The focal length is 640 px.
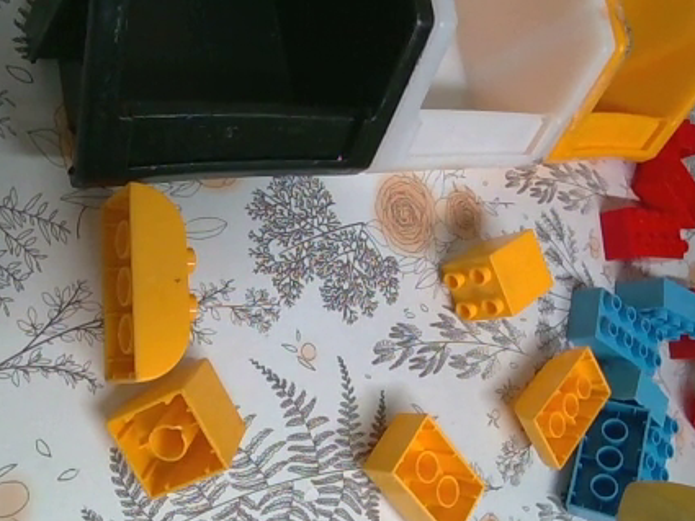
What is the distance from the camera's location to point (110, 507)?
20.6 cm

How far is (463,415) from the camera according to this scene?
319mm

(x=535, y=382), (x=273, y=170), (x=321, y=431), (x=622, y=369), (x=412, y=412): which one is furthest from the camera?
(x=622, y=369)

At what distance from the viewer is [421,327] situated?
1.020ft

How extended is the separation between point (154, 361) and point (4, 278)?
0.06m

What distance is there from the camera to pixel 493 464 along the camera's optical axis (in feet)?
1.07

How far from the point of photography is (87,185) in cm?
19.4

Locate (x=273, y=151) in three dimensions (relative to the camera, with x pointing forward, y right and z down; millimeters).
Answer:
(232, -27, -40)

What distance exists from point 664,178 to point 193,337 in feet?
1.16

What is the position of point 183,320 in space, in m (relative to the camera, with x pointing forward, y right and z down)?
(0.202, -0.053, 0.020)

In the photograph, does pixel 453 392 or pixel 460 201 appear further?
pixel 460 201

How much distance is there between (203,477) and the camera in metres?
0.20

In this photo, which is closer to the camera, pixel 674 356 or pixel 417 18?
pixel 417 18

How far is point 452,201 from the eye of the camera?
34.0 centimetres

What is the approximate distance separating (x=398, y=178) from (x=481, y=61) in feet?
0.29

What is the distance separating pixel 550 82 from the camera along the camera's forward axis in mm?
322

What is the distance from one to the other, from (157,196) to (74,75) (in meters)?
0.05

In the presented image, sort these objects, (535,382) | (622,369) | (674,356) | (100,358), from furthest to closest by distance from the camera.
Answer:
(674,356) → (622,369) → (535,382) → (100,358)

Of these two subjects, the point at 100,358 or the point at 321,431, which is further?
the point at 321,431

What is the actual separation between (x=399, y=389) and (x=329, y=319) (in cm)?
5.0

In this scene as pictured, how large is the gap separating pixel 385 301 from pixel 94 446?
145 millimetres

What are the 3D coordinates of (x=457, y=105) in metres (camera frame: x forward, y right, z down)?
(0.352, 0.058, -0.083)

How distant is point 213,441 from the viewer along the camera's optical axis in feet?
0.66
